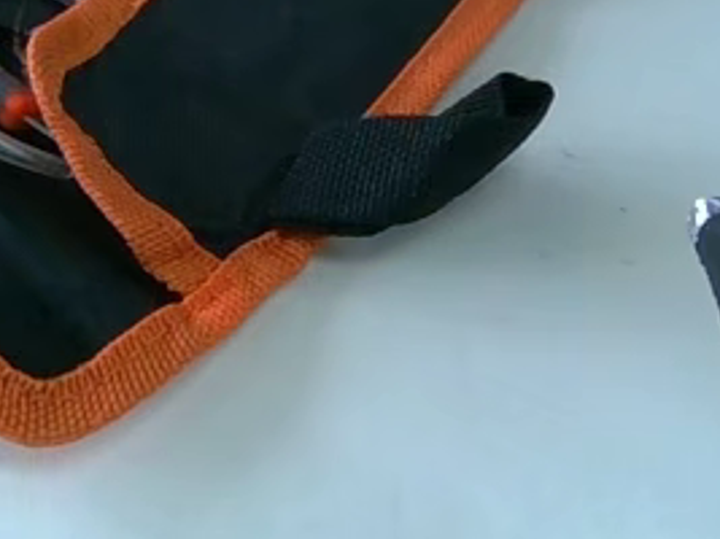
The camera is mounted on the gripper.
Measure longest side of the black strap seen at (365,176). approx. 2.2 inches
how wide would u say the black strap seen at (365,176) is approx. 0.8 inches
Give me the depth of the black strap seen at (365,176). approx. 7.6 inches
